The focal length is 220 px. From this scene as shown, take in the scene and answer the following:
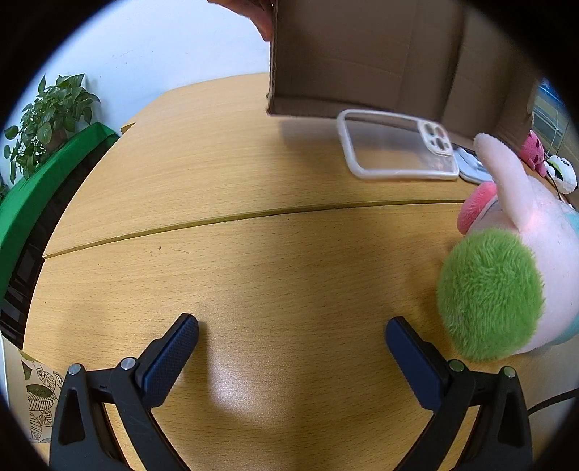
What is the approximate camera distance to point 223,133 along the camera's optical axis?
241 millimetres

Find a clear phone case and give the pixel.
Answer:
[398,149]

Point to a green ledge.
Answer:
(47, 181)

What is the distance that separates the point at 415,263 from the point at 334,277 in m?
0.06

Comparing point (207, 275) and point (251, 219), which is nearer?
point (207, 275)

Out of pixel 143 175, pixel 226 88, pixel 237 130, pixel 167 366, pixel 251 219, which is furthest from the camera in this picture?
pixel 226 88

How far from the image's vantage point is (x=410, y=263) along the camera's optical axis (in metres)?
0.14

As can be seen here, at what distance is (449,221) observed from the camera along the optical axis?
0.525 ft

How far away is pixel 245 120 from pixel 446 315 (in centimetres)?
30.8

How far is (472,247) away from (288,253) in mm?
105

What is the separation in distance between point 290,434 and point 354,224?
0.14 m

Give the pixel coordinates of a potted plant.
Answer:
(54, 112)

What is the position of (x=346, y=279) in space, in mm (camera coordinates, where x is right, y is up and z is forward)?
(34, -18, 132)

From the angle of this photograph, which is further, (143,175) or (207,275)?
(143,175)

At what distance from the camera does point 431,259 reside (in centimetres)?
13.8

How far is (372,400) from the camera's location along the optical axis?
0.09 meters

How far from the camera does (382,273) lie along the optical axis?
0.437 ft

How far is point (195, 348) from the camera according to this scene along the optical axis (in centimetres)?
10.5

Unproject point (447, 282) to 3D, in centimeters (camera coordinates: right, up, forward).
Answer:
(7.3, -1.5, 8.5)

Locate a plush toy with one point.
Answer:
(514,261)

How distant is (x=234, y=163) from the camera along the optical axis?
0.20 meters
